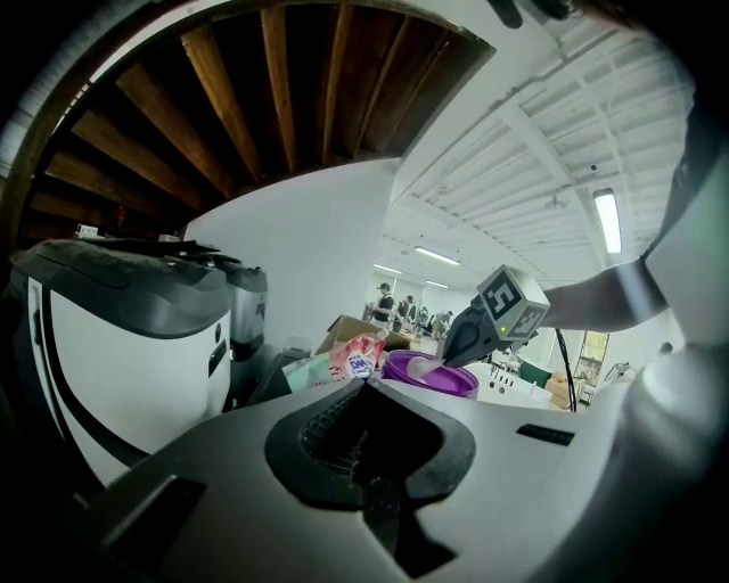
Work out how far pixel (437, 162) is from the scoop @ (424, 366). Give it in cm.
Around 169.2 centimeters, point to point.
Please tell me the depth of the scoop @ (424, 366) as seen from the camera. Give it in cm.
That's 29.1 centimeters.
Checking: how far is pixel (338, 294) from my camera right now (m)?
1.486 meters from the camera.
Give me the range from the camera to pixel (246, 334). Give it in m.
Maybe 0.861 meters.
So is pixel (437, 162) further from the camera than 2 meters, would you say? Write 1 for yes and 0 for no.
0
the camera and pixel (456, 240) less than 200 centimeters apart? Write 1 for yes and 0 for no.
0
